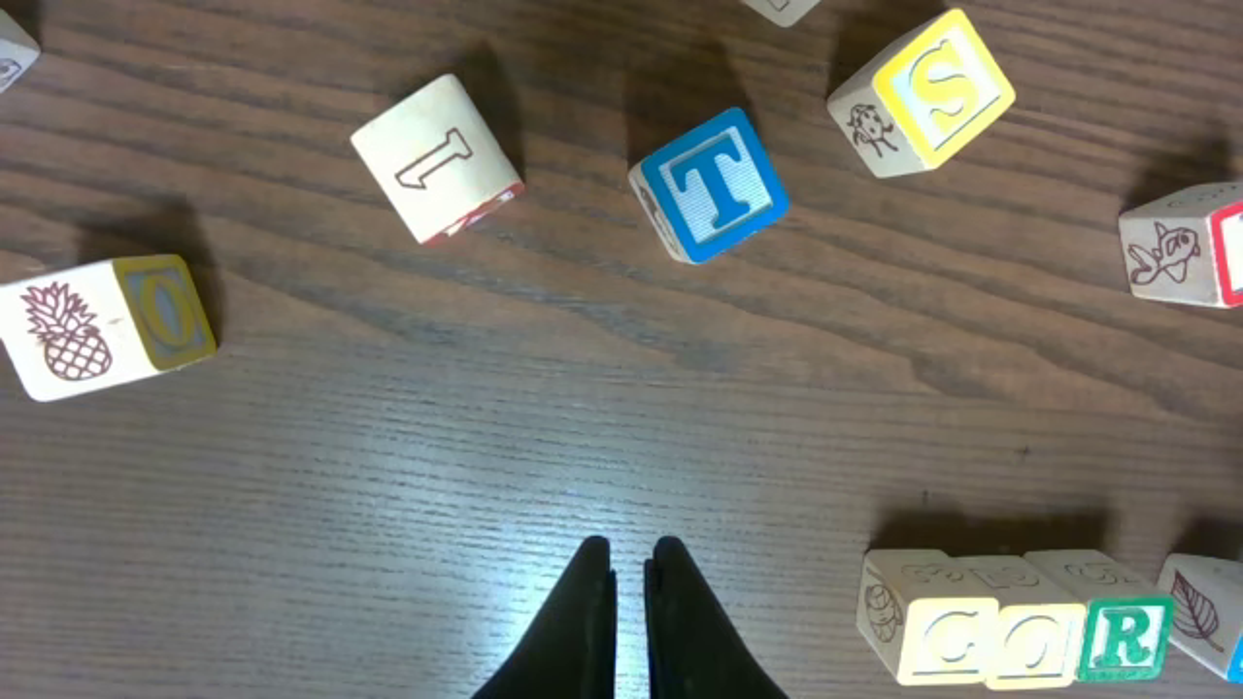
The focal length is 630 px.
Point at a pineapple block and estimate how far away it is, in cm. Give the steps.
Pixel: (105, 327)
Edge pixels: (88, 264), (118, 383)
Span in pixels = sqrt((118 - 88)**2 + (383 - 264)**2) = 123 px
Real span ~ 2.9 cm
Depth = focal length * real span / span in pixels = 630 * 2.9 / 123 = 14.9 cm
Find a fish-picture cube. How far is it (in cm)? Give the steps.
Pixel: (929, 94)
Edge pixels: (887, 49), (959, 148)
Span in pixels = sqrt((959 - 887)**2 + (148 - 49)**2) = 122 px
Real span ~ 3.2 cm
Depth = focal length * real span / span in pixels = 630 * 3.2 / 122 = 16.5 cm
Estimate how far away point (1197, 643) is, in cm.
21.8
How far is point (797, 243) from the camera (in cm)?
19.5
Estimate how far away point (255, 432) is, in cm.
19.1
